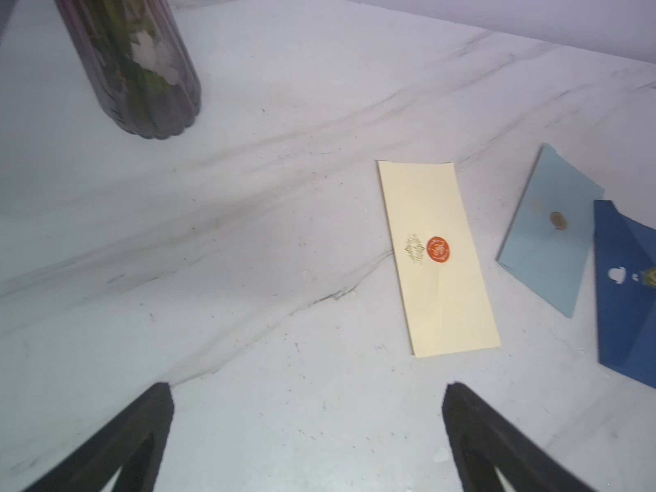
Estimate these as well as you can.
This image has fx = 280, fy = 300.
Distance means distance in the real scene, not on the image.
Between the spot at pixel [465, 365] and the spot at pixel [187, 476], the distance is 0.282 metres.
From where the picture was taken, the spot at pixel [619, 264] is about 0.384 metres away.
Measured in 3D, the distance from the spot at pixel [614, 370] to the spot at pixel [401, 246] is 0.289 metres.
The spot at pixel [552, 87] has a depth from the camera of 0.489 metres.
The direct distance between the spot at pixel [39, 185] and the spot at pixel [619, 264] works out to 0.686 metres.
